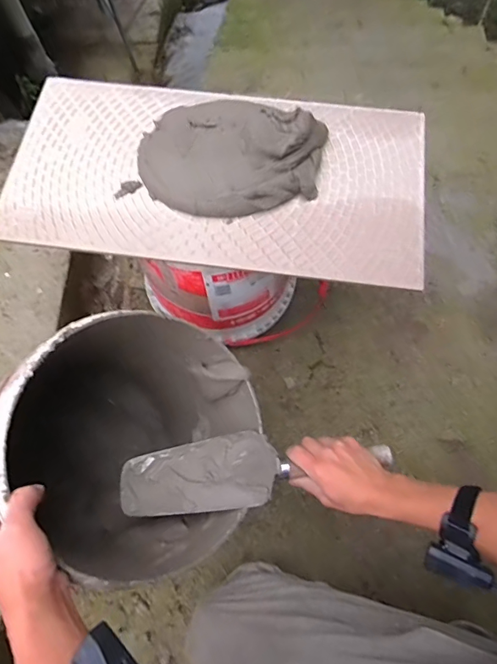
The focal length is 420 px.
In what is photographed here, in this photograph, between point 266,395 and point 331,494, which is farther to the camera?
point 266,395

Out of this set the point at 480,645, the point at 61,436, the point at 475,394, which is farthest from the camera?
the point at 475,394

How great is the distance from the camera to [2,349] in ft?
2.56

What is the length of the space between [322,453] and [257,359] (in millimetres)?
339

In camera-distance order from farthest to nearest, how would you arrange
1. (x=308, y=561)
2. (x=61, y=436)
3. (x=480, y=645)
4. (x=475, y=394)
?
(x=475, y=394), (x=308, y=561), (x=61, y=436), (x=480, y=645)

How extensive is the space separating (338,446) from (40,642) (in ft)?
1.27

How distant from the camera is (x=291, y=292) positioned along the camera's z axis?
900 mm

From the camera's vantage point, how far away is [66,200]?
0.59 meters

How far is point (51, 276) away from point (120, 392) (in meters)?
0.27

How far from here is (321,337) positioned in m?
0.90

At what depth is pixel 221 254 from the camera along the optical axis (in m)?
0.56

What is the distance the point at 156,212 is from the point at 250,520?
1.885 ft

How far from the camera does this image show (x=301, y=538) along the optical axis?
775 mm

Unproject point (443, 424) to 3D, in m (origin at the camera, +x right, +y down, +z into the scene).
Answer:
(0.392, 0.185, 0.835)

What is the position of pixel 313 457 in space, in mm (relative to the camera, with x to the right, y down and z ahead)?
(88, 172, 568)

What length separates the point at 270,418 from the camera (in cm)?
85.1

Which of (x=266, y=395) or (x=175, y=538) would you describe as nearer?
(x=175, y=538)

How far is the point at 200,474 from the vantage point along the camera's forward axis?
54.9 cm

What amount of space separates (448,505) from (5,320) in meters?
0.80

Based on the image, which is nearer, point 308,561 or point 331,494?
point 331,494

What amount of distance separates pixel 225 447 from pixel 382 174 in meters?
0.44

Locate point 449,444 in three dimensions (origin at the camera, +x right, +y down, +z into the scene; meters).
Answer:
(0.399, 0.222, 0.824)

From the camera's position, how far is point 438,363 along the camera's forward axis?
878 millimetres
